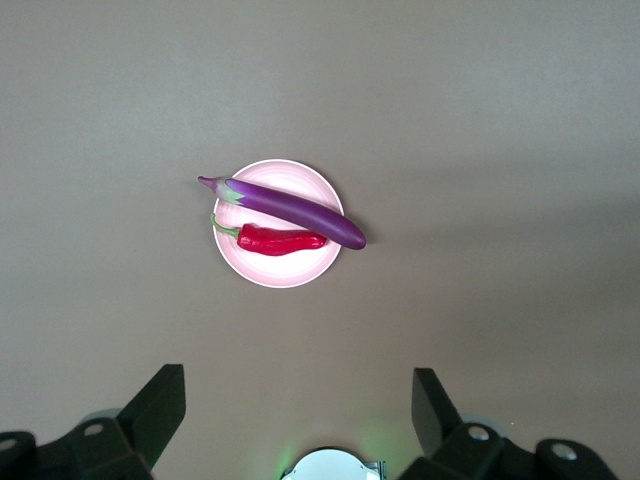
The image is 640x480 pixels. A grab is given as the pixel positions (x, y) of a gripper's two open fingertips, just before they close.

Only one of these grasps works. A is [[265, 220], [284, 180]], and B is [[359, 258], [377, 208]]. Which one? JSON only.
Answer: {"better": "A", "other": "off_balance"}

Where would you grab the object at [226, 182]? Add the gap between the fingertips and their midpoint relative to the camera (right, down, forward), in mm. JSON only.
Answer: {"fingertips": [[280, 223], [294, 186]], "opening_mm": 59, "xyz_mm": [-53, -58, 569]}

